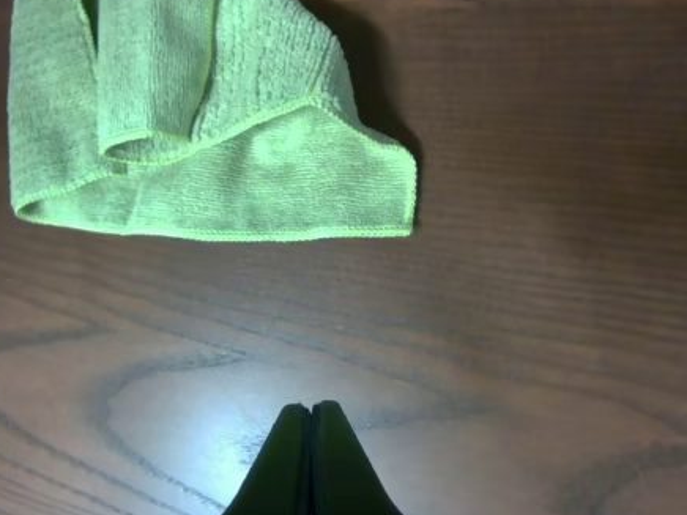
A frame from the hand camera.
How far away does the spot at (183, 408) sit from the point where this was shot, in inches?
About 10.0in.
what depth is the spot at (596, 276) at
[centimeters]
About 22.1cm.
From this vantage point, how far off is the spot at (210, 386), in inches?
About 9.9in.
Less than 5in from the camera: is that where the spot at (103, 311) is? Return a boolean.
False
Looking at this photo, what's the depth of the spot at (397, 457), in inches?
About 9.1in.
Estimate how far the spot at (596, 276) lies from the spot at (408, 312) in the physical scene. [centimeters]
About 7.9cm.
